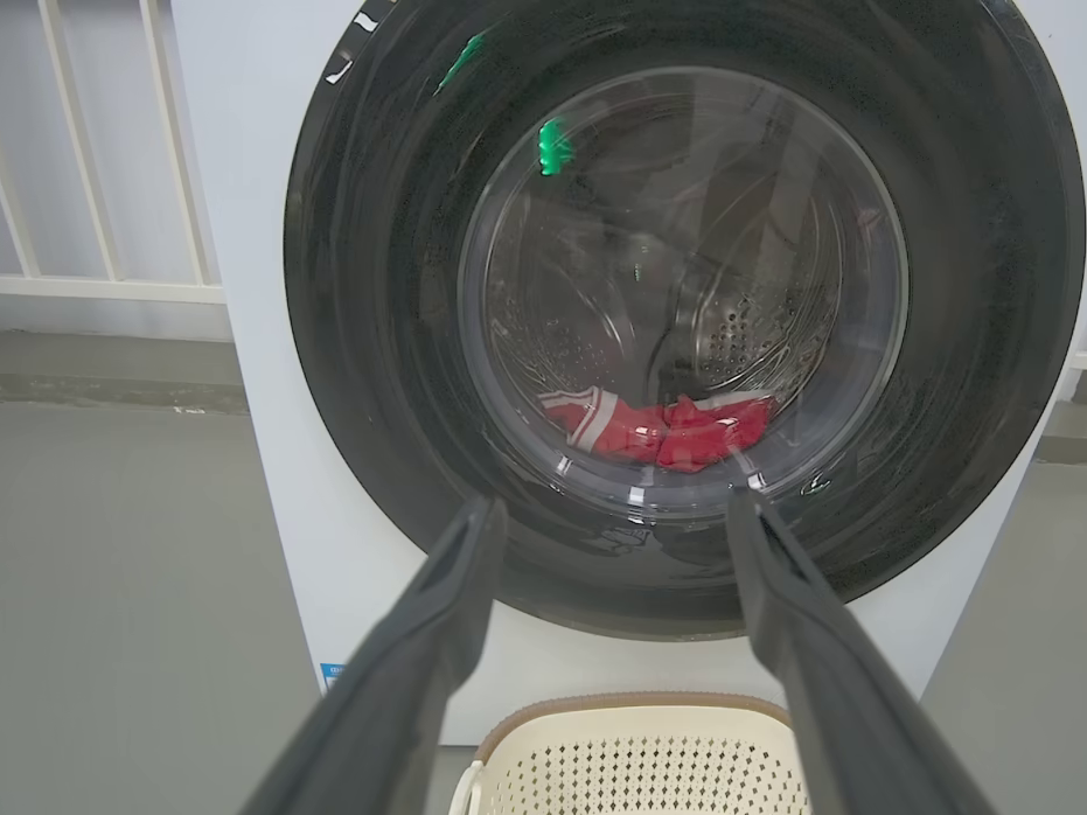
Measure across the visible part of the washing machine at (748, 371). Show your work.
Physical span ≈ 51.9 cm
Opposite edges: (243, 371), (1063, 371)
Span in the image = 1063 - 243 = 820 px
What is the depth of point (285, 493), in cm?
41.4
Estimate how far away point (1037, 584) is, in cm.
88.9
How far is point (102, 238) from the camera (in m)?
0.943
